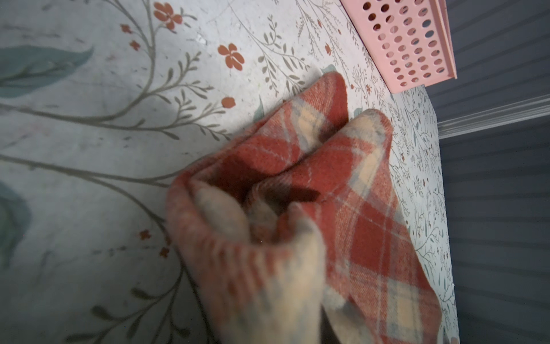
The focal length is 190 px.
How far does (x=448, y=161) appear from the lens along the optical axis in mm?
607

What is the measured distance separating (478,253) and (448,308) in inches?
7.78

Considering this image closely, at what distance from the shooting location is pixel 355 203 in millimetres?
173

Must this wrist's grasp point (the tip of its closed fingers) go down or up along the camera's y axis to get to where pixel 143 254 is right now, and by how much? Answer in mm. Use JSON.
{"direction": "up", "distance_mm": 20}

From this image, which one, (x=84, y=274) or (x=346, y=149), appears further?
(x=346, y=149)

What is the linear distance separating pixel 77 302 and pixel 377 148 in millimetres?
210

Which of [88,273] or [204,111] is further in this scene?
[204,111]

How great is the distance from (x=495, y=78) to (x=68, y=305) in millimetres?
803

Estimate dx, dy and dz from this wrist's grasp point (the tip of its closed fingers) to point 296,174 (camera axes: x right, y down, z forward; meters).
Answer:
(0.014, -0.049, 0.025)

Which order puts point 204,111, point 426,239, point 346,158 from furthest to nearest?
point 426,239 > point 346,158 > point 204,111

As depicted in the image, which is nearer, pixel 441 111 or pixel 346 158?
pixel 346 158

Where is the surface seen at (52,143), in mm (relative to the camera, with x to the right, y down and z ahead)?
(-73, -9, 64)

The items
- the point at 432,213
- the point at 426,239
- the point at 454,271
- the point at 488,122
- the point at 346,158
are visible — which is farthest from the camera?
the point at 488,122

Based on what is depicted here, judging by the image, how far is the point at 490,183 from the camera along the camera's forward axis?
0.518m

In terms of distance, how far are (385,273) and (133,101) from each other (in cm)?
22.3

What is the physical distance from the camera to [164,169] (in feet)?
0.278

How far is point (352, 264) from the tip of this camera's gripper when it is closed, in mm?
94

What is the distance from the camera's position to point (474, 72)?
1.603ft

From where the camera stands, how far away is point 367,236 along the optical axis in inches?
6.99

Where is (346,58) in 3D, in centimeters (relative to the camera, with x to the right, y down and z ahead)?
(8.5, -12.5, 22.7)

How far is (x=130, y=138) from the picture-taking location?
0.078 meters

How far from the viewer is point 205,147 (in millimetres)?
99

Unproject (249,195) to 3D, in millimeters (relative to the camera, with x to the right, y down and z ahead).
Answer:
(-13, 13, 106)

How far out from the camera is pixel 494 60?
0.455 meters

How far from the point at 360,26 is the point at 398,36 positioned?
0.171 ft

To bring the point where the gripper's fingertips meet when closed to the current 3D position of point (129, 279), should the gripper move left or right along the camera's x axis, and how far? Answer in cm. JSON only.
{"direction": "left", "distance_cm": 5.4}

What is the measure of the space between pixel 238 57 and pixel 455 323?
617 mm
